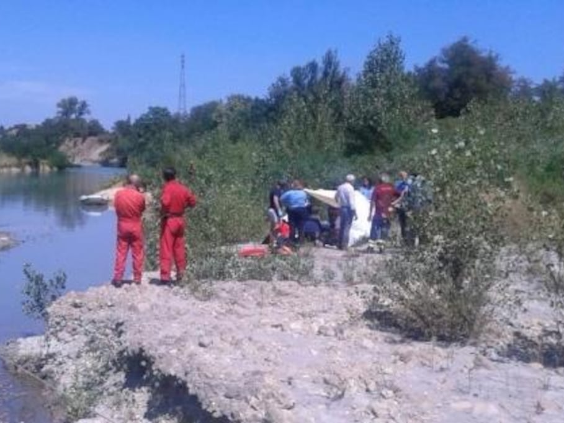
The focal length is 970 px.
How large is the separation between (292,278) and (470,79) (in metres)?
38.1

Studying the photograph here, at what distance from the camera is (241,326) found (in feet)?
34.2

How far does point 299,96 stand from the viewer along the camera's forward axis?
126 feet

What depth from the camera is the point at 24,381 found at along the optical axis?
1180 cm

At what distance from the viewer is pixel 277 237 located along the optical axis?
18.0m

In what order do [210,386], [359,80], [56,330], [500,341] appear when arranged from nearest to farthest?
[210,386] → [500,341] → [56,330] → [359,80]

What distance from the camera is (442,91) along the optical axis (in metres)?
51.0

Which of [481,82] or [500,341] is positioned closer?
[500,341]

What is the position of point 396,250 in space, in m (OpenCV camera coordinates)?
(1.30, 0.44, 11.06)

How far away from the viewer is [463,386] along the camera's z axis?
26.4ft

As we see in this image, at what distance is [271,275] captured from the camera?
47.1ft

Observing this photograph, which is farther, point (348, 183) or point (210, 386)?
point (348, 183)

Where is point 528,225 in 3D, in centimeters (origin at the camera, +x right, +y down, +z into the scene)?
(255, 14, 1018)

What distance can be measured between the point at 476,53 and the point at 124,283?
40992 mm

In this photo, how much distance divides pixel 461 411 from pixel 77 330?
19.3ft

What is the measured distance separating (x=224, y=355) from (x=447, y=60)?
44.4 m

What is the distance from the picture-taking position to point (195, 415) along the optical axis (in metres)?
8.30

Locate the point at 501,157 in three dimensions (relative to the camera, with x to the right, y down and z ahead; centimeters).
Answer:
(256, -63, 1150)

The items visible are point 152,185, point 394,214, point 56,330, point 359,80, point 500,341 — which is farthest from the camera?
point 359,80

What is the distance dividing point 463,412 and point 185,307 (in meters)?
4.86

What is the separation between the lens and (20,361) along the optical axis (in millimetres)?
12329

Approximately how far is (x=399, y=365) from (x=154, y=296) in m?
4.53

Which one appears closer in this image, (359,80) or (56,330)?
(56,330)
